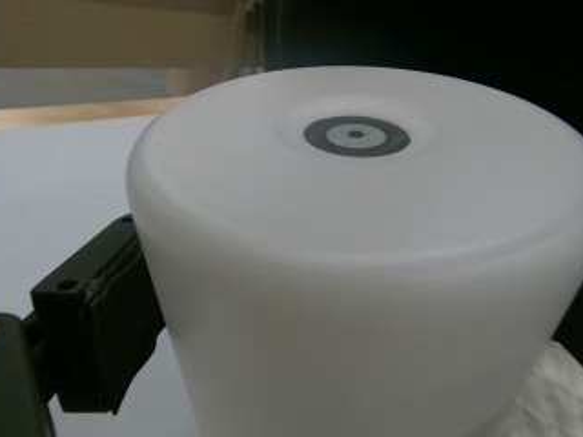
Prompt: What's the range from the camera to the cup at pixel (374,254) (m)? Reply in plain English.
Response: Approximately 0.046 m.

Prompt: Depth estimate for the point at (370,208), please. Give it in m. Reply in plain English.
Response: Maybe 0.051 m.

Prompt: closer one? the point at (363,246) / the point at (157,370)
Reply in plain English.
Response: The point at (363,246).

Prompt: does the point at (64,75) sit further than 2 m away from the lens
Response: No.

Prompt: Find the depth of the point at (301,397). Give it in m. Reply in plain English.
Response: Depth: 0.060 m.

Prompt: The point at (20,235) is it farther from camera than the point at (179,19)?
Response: No.

